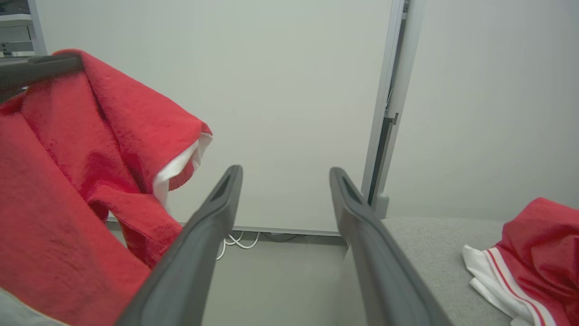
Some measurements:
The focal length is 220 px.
**The held garment located at (67, 159) — depth, in cm?**
14.0 centimetres

**Which is more close to camera, the spot at (523, 264) or the spot at (73, 69)?**
the spot at (73, 69)

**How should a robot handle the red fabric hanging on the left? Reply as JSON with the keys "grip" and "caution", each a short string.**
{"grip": "pinch a loose edge or corner of the fabric", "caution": "avoid pulling hard or colliding with the dark tool touching it at the top"}

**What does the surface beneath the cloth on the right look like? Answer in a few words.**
A plain, speckled grey surface

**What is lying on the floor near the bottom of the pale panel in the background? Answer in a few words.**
A loose white cable

